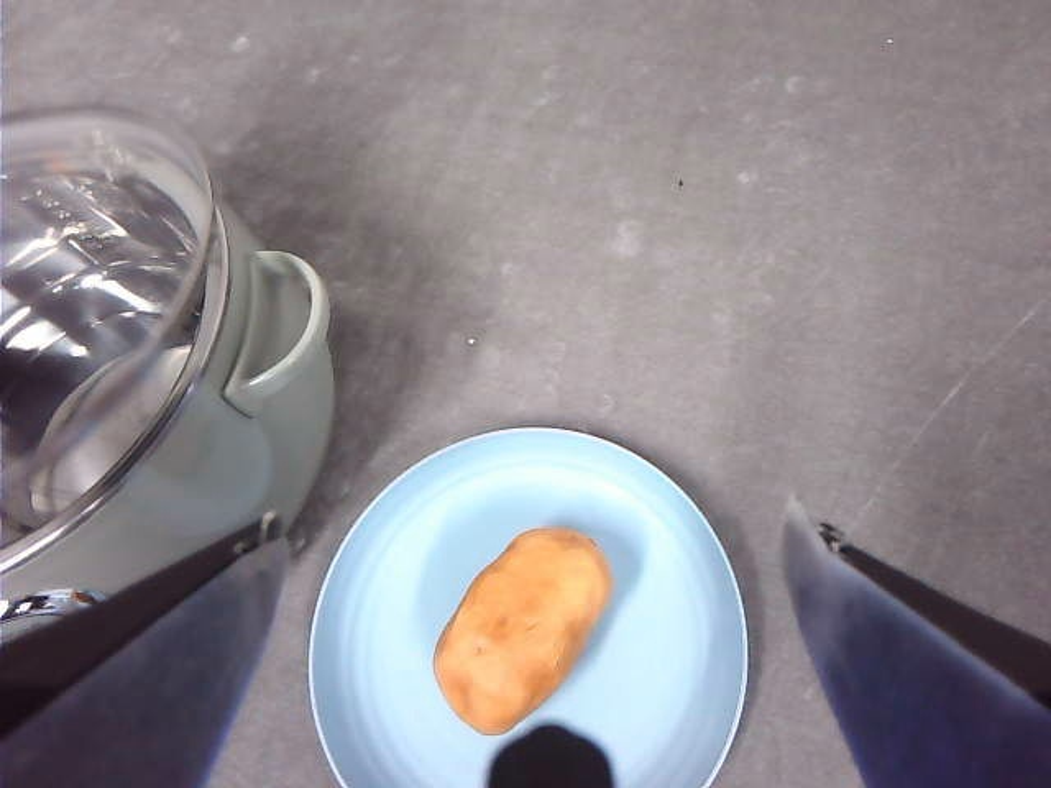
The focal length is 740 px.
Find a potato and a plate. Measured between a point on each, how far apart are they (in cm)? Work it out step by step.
Potato: pixel (513, 641), depth ≈ 30.6 cm
Plate: pixel (651, 693), depth ≈ 34.0 cm
Difference across the image ≈ 7.1 cm
Depth difference = 34.0 - 30.6 = 3.4 cm
Distance = sqrt(difference across the image^2 + depth difference^2) = sqrt(7.1^2 + 3.4^2) = 7.9 cm
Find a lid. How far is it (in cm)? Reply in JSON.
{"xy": [107, 206], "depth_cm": 36.9}
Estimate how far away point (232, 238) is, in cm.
32.5
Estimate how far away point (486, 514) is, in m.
0.383
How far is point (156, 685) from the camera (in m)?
0.091
